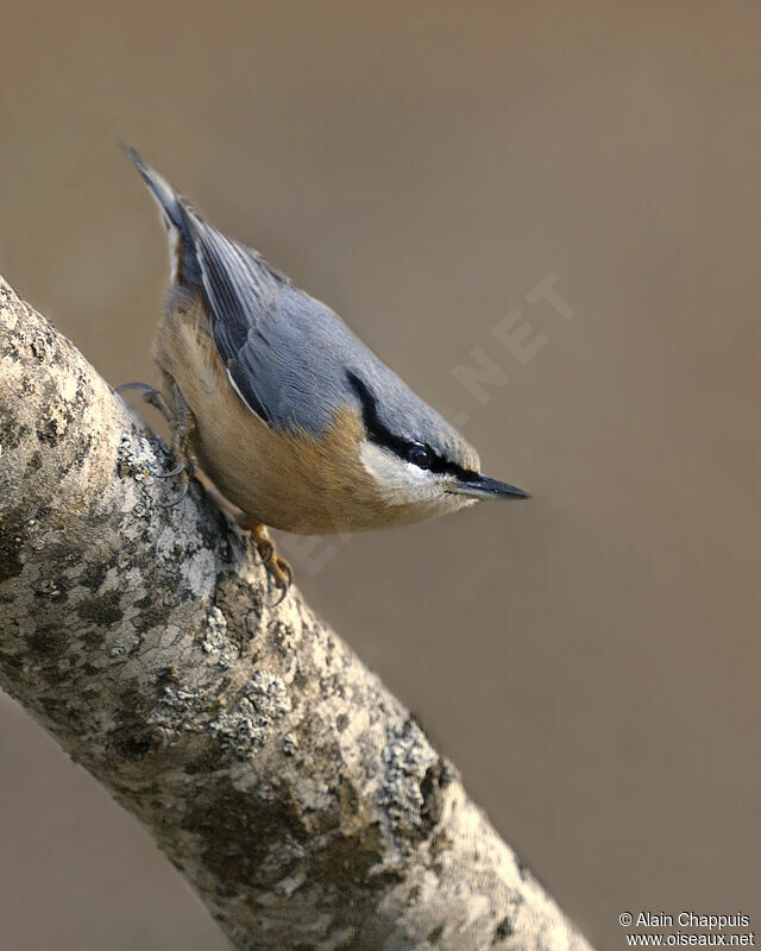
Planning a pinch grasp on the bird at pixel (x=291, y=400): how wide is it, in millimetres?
49 mm
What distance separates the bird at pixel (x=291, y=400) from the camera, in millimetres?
324 mm
